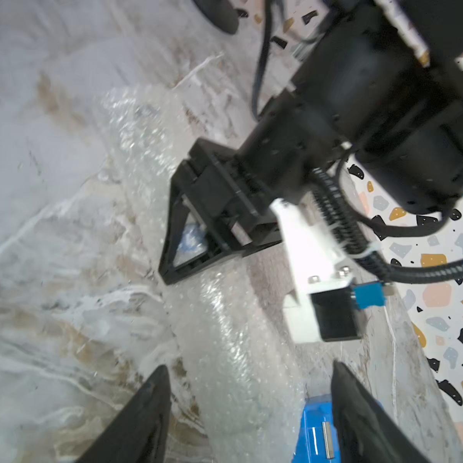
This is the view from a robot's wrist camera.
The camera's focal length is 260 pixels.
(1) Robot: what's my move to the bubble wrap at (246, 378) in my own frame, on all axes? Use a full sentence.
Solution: Along the gripper's own axes, the bubble wrap at (246, 378) is offset from the fingertips by 1 cm to the left, 8 cm down and 5 cm forward.
